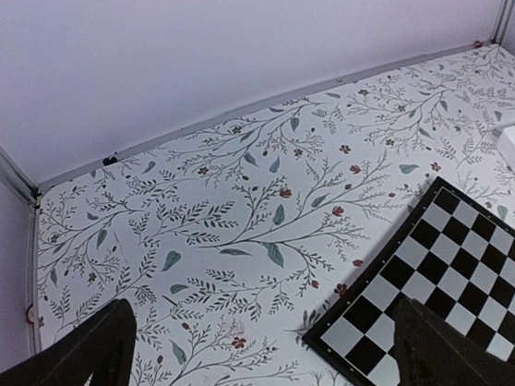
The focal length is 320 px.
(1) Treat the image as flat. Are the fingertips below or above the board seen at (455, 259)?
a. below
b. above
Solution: a
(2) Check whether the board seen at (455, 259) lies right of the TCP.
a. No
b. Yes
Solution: b
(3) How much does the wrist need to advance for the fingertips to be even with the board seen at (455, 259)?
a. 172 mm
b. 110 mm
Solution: a
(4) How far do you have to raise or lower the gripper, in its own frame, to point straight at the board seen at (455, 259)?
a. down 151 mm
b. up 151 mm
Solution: a
